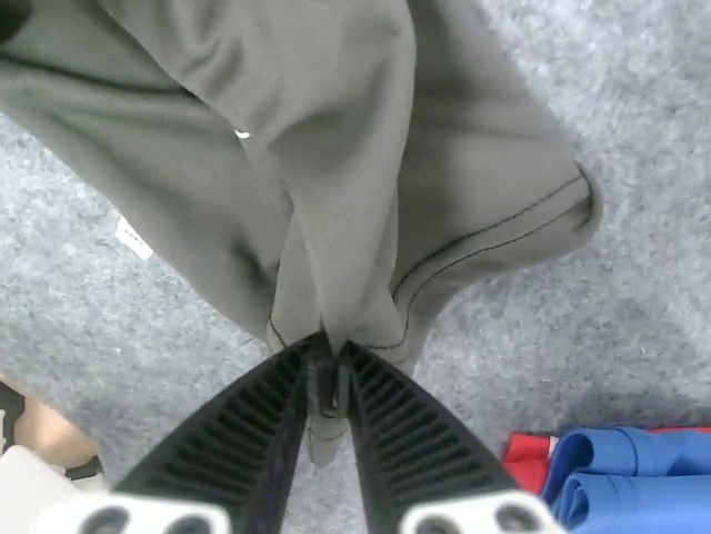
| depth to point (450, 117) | 160 mm |
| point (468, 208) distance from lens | 169 mm |
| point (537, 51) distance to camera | 161 mm |
